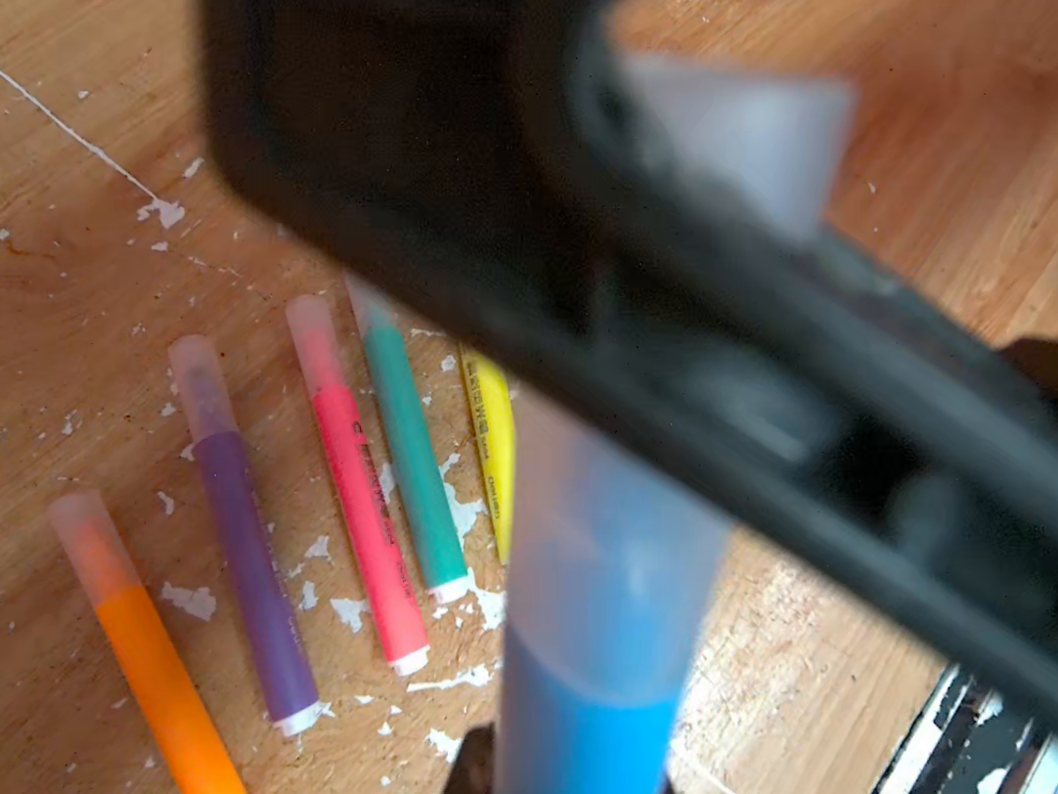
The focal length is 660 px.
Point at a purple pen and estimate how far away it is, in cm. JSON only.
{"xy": [223, 462], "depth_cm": 23.2}
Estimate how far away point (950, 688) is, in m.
0.272
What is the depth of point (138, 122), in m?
0.269
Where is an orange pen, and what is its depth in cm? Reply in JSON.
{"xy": [203, 771], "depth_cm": 21.0}
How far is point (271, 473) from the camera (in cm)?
24.5
